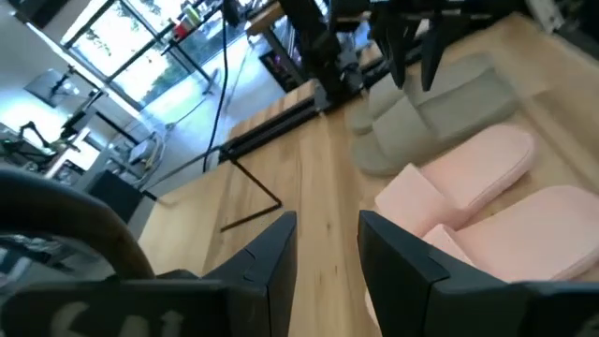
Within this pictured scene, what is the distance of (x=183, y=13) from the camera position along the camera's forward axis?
13.577ft

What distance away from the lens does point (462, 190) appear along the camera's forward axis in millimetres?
376

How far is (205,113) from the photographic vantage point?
3979 mm

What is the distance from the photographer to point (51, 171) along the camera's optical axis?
2967 mm

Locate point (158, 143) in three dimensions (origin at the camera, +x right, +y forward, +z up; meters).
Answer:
(-1.987, 4.195, 0.386)

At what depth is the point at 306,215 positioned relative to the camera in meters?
0.547

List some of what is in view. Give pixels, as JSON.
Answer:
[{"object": "grey-green slides", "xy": [421, 112]}]

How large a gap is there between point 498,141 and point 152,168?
159.90 inches

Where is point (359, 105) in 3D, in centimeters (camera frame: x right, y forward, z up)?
(12.2, 63.6, 13.9)

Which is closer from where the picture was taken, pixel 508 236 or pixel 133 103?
pixel 508 236

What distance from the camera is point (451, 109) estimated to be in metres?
0.472

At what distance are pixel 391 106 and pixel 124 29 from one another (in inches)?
194.84

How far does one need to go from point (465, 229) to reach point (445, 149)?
14.8 centimetres

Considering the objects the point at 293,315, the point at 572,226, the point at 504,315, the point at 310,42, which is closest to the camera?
the point at 504,315

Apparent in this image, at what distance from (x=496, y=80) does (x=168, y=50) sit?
193.70 inches

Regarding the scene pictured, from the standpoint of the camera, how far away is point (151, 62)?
4.560m

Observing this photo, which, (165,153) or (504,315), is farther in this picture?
(165,153)

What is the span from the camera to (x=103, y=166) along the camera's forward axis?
3305 mm
